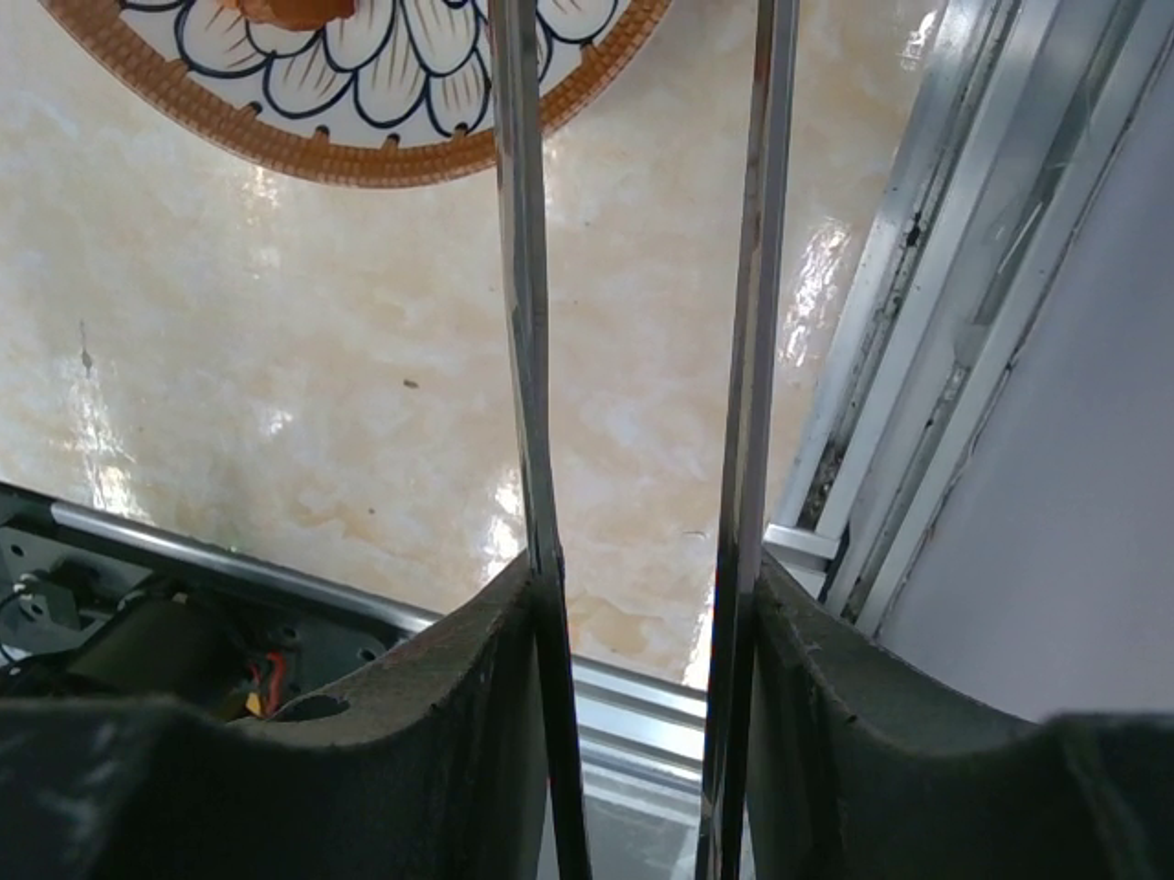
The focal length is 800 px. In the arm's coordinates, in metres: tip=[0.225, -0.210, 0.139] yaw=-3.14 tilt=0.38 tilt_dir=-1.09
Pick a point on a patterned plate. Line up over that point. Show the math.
Patterned plate: at (345, 101)
Going straight down, the gripper lands at: (724, 313)
Error right in the picture: about -0.107 m
Error up in the picture: about 0.063 m
Picture right, in the arm's axes = (cos(yaw), sin(yaw)) = (cos(-3.14), sin(-3.14)) = (-1.000, -0.002)
Picture up, in the arm's axes = (-sin(yaw), cos(yaw)) = (0.002, -1.000)
Move = error right * picture right + error up * picture up = -0.107 * (-1.000, -0.002) + 0.063 * (0.002, -1.000) = (0.107, -0.063) m
New position = tip + move = (0.225, -0.210) + (0.107, -0.063) = (0.332, -0.273) m
Distance to move = sqrt(0.107^2 + (-0.063)^2) = 0.124 m
Lined up before moving (within 0.02 m)? 0.124 >= 0.02, so no
